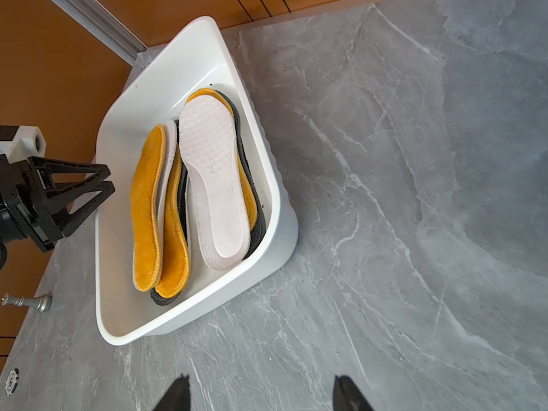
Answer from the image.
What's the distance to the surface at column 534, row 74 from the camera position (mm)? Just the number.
253
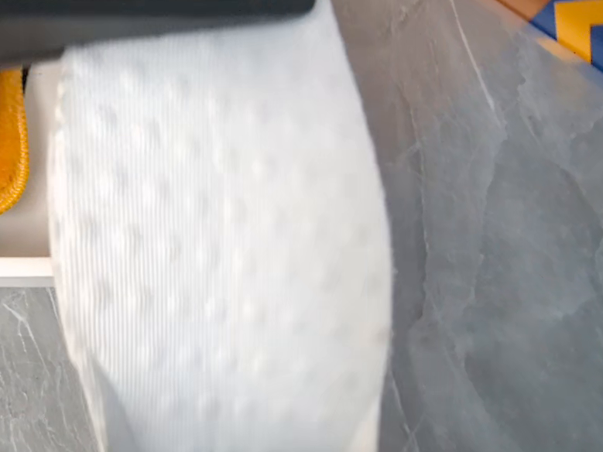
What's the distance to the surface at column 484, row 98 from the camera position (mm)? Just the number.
419
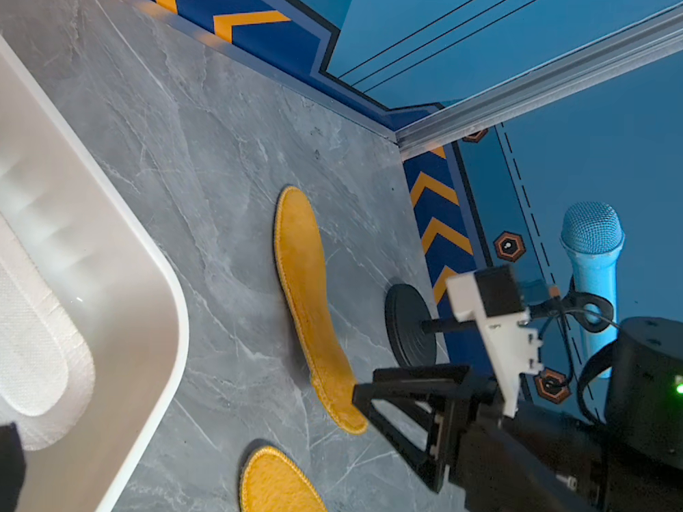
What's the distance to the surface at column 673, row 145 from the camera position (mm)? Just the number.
711
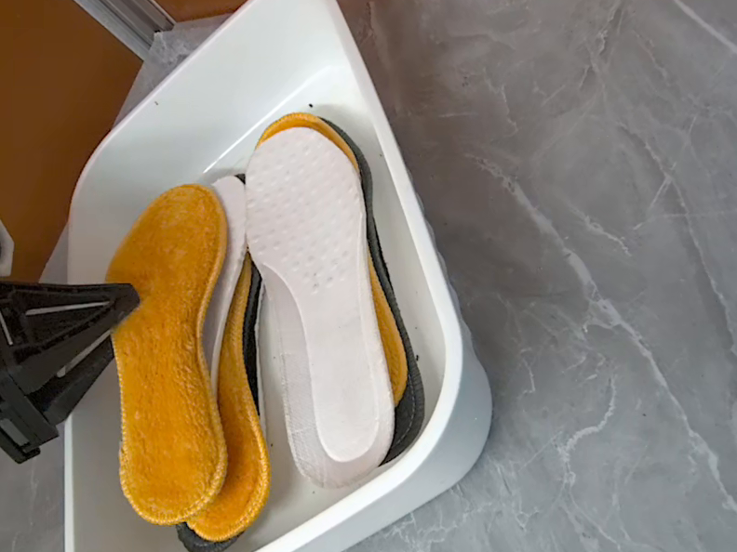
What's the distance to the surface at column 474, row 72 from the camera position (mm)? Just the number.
419
